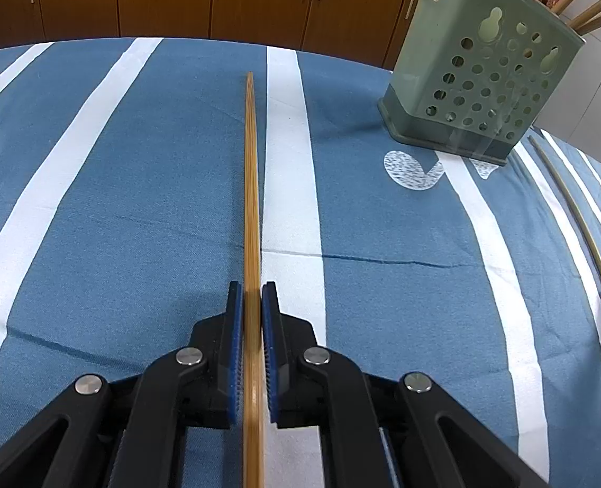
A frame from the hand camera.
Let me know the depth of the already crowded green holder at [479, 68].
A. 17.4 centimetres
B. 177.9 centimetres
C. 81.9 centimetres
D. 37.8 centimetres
A

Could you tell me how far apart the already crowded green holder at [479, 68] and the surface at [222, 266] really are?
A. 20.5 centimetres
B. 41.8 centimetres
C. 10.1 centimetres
A

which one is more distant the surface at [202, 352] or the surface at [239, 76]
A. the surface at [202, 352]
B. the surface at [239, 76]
B

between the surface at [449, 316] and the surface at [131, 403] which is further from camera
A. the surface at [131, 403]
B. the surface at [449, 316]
B

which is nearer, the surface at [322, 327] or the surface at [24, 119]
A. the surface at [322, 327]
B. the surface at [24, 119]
A

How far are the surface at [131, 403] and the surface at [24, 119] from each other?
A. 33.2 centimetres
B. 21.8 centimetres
B

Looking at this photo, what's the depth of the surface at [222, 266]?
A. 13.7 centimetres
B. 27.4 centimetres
A

